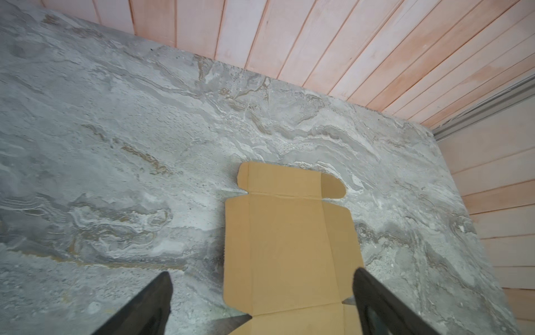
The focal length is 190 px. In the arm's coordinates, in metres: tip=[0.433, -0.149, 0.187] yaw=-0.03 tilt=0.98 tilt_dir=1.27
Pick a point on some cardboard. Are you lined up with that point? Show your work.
Cardboard: pixel (294, 257)
Spot straight below the gripper: (213, 272)
Offset right in the picture ≈ 0.118 m
Offset up in the picture ≈ 0.019 m
Picture right, in the arm's axes = (cos(yaw), sin(yaw)) = (cos(-0.03), sin(-0.03)) = (1.000, -0.030)
Picture up, in the arm's axes = (-sin(yaw), cos(yaw)) = (0.030, 1.000)
Move = offset right · picture right + offset up · picture up = 0.118 · (1.000, -0.030) + 0.019 · (0.030, 1.000) = (0.119, 0.015) m
Goal = tip + move = (0.433, -0.149) + (0.119, 0.015) = (0.552, -0.134) m
Distance to move = √(0.119² + 0.015²) = 0.120 m
Lined up (within 0.02 m)? 0.120 ≥ 0.02, so no
